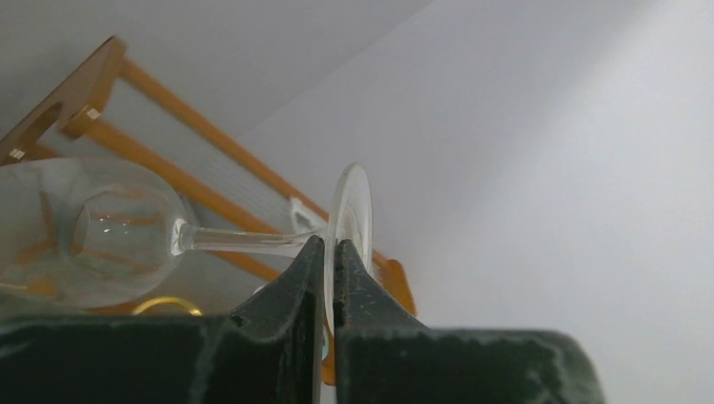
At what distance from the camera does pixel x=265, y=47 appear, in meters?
roughly 0.535 m
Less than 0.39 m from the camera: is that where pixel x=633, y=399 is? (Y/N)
N
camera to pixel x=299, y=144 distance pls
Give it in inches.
roughly 28.4 in
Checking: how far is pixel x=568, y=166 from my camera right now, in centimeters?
roughly 59.1 cm
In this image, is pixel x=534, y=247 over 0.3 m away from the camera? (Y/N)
Y
